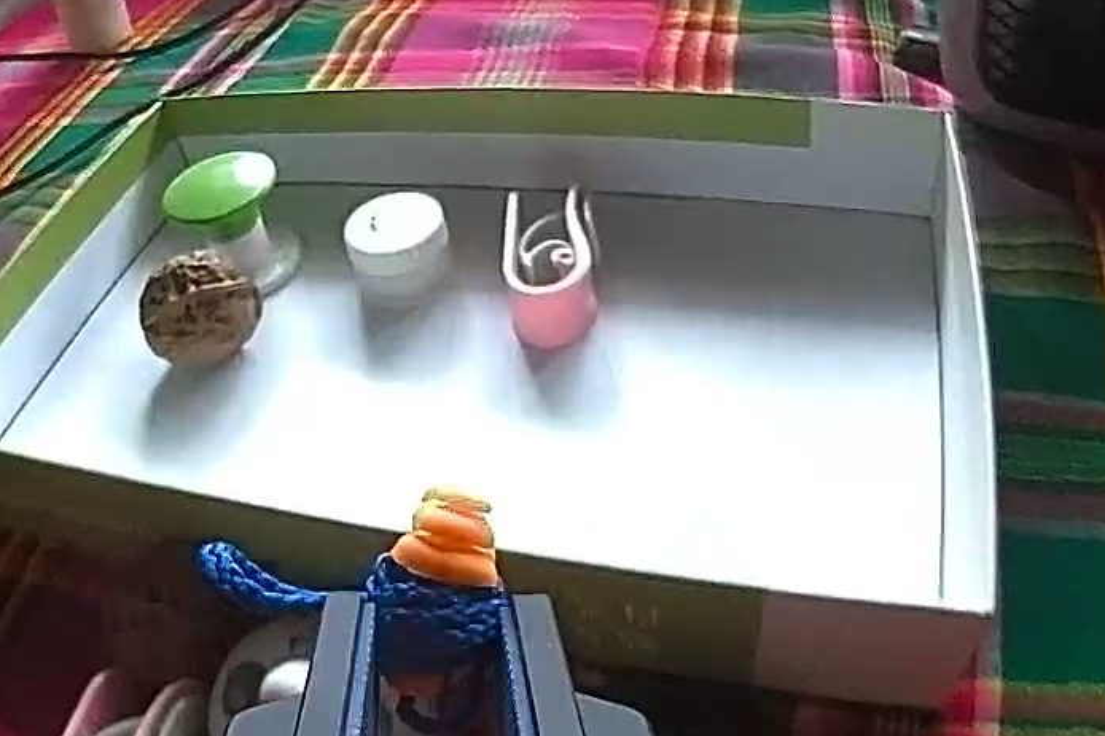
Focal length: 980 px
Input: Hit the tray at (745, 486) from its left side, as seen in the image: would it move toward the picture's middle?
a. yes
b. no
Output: b.
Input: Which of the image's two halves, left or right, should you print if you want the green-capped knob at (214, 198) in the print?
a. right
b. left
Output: b.
